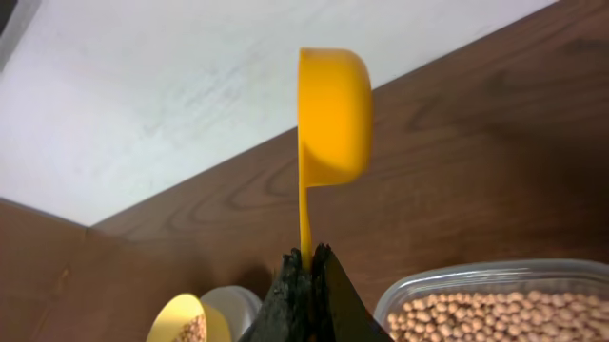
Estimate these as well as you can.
Determine if the end effector, advanced 6 centimeters along its pointing direction, would still be short of the bright yellow scoop @ [343, 138].
Answer:
Nope.
Determine if the end effector, advanced 10 centimeters along its pointing direction, would still be short of the small pale yellow bowl @ [185, 307].
Answer:
Yep.
how to center the jaws on the small pale yellow bowl @ [185, 307]? left or right, up or down, how much
Answer:
Left by 13.8 centimeters; down by 22.7 centimeters.
Tell me the sideways distance I'd have to cover to line up with the bright yellow scoop @ [343, 138].
Answer:
Right by 1.6 centimeters.
How far up or down in the gripper frame must the TCP shift to be aligned with the bright yellow scoop @ [343, 138]?
Answer:
Up by 3.4 centimeters.
